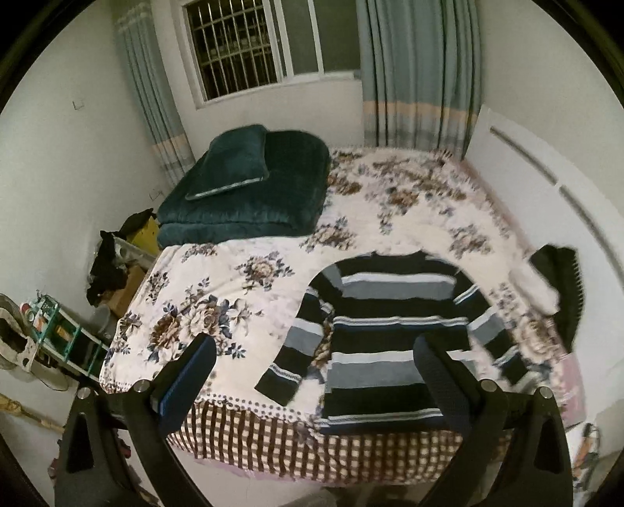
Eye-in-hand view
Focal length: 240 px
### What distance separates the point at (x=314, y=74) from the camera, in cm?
Along the camera's viewing axis, the point at (x=314, y=74) is 135.7cm out.

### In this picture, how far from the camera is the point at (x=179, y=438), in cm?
The point at (x=179, y=438) has a depth from the camera of 44.2cm.

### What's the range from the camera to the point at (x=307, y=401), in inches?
From the lens, the point at (x=307, y=401) is about 20.9in away.

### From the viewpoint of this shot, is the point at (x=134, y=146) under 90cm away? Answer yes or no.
no

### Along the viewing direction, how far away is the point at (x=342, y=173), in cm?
Seen from the camera, the point at (x=342, y=173) lies at a depth of 123.7cm.

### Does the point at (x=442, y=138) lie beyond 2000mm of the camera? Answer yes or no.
no

